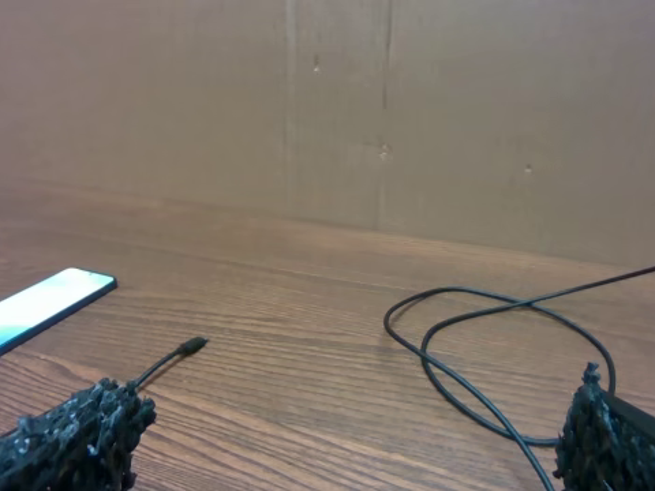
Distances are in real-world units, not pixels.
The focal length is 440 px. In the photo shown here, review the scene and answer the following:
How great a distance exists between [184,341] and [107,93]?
524 millimetres

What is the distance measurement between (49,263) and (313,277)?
32.8cm

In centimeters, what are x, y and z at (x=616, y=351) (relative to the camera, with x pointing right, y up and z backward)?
(27.4, -10.1, -40.1)

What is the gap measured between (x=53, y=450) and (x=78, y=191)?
2.836 feet

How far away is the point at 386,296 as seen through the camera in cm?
49.2

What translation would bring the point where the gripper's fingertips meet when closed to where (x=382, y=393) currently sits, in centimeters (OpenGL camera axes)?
(3.9, -8.6, -26.4)

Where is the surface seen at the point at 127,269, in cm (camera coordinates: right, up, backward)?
(-24.1, -2.9, -55.1)

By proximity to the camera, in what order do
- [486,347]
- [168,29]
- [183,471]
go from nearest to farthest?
1. [183,471]
2. [486,347]
3. [168,29]

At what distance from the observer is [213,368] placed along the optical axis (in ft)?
1.271

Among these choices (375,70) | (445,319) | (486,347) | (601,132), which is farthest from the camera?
(375,70)

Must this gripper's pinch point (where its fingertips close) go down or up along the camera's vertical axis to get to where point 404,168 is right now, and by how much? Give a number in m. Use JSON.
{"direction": "up", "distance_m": 0.142}

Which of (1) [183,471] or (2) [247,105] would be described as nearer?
(1) [183,471]

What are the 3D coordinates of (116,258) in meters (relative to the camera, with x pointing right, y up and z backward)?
(-0.266, -0.016, -0.578)

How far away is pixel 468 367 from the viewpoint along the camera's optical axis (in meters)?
0.384

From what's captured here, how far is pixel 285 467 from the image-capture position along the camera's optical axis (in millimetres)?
299

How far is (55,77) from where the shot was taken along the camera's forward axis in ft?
2.536

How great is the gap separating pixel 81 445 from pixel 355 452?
26.2 cm

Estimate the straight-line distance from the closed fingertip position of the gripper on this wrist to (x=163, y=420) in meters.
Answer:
0.290

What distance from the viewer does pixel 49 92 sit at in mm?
791

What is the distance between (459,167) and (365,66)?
18.4cm

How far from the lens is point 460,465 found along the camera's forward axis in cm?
29.5

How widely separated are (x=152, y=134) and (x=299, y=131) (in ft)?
0.871

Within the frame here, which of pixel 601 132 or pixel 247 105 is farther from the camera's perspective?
pixel 247 105

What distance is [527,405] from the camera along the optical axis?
0.343 m

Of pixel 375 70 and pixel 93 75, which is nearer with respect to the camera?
pixel 375 70

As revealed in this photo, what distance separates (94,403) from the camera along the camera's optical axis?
8.3 centimetres

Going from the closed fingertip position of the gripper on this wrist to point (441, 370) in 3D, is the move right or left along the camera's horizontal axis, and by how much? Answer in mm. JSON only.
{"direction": "right", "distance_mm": 94}
